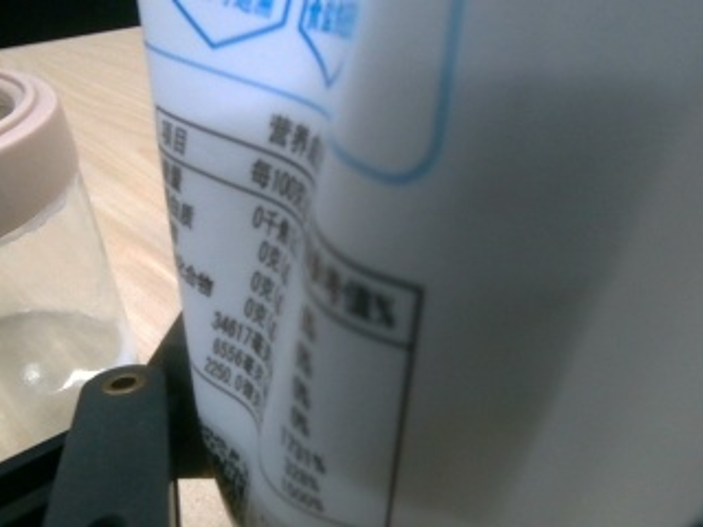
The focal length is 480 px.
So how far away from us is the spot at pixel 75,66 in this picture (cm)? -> Roughly 41.4 cm
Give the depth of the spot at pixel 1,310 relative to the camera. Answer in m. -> Roughly 0.174 m
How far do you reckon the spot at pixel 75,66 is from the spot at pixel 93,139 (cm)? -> Roughly 16.5 cm
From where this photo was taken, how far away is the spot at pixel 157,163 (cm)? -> Roughly 28.1 cm
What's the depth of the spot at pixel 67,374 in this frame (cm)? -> Roughly 15.7 cm
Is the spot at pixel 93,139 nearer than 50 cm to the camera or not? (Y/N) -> Y
